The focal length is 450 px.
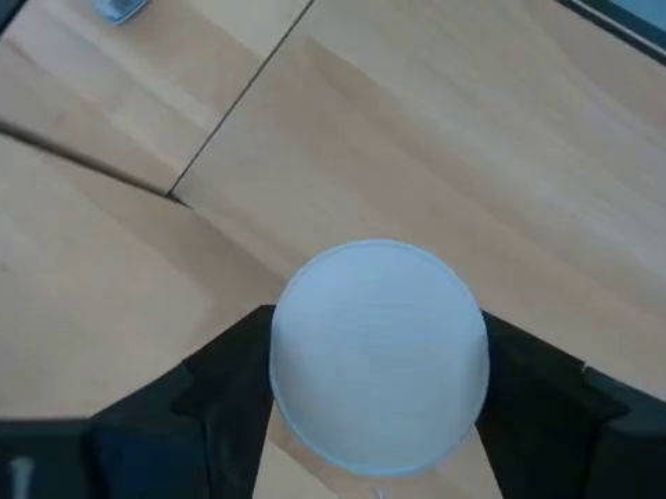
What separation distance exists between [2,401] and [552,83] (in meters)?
0.38

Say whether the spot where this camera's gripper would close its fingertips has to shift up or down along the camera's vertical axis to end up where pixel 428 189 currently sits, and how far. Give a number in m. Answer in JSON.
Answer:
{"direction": "up", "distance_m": 0.049}

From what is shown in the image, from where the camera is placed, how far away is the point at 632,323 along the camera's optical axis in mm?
212

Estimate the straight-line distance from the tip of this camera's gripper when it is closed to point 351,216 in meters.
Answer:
0.13

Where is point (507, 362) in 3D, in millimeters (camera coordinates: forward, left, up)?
(80, -31, -20)

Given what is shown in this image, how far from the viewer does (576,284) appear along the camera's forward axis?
0.22 meters

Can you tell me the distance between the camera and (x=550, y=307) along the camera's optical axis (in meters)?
0.22

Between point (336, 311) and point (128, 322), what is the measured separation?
23.9 cm

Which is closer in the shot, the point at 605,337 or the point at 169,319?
the point at 605,337

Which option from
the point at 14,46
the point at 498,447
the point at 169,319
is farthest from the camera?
the point at 14,46

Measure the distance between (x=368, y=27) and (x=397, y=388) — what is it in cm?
20.8

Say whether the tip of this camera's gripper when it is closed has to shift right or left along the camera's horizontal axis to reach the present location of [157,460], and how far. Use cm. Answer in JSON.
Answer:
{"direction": "left", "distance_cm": 2.6}

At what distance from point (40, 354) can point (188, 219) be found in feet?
0.44

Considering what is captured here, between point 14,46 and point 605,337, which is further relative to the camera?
point 14,46

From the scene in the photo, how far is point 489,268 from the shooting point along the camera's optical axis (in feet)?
0.73

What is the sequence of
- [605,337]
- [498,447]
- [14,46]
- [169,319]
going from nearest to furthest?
[498,447], [605,337], [169,319], [14,46]

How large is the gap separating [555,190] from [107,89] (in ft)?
0.93

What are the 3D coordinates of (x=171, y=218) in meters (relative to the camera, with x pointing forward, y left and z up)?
(0.287, 0.104, 0.020)

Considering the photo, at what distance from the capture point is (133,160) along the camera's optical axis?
11.54 inches

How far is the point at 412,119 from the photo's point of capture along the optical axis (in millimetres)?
231

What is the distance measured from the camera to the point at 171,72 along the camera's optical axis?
29.4 cm

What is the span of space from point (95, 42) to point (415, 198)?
0.809 feet

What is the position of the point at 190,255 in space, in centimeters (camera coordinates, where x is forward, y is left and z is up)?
(28.4, 9.0, -0.4)

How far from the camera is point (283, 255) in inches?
9.16

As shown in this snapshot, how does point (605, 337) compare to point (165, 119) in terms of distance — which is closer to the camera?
point (605, 337)

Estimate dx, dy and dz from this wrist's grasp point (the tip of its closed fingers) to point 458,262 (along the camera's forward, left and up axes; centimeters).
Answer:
(11.4, -5.3, 1.2)

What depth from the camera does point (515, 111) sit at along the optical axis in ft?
0.74
